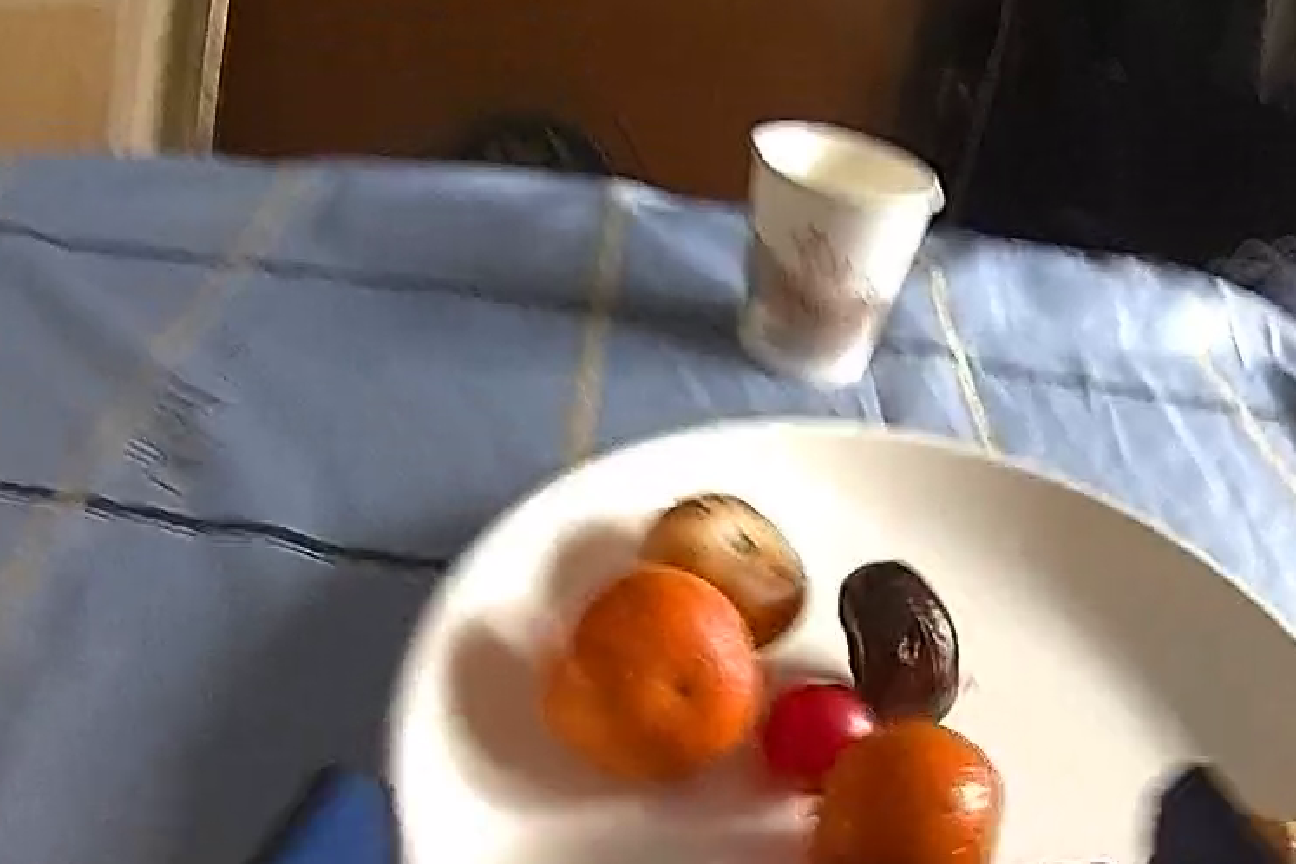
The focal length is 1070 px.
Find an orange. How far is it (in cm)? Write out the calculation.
Location: (658, 667)
Endpoints: (604, 769), (718, 593)
Apparent span = √((718 − 604)² + (769 − 593)²) = 210 px
Physical span ≈ 4.6 cm
Distance = focal length × physical span / apparent span = 1070 × 4.6 / 210 = 23.4 cm
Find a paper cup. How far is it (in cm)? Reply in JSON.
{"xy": [842, 203], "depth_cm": 37.2}
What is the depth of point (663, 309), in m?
0.442
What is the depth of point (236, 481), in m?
0.300
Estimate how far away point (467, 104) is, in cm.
111.8
